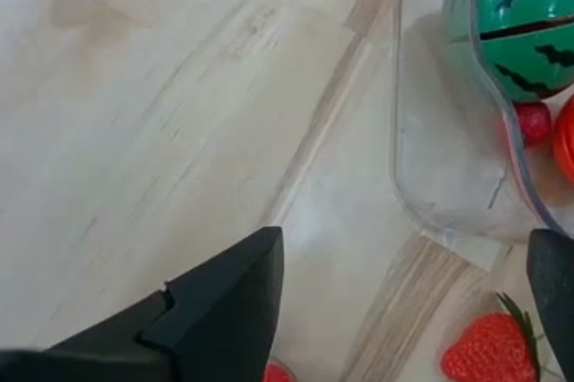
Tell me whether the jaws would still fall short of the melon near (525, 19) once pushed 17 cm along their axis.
no
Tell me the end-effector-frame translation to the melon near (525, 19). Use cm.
right: 4.9; up: 4.2; forward: 9.3
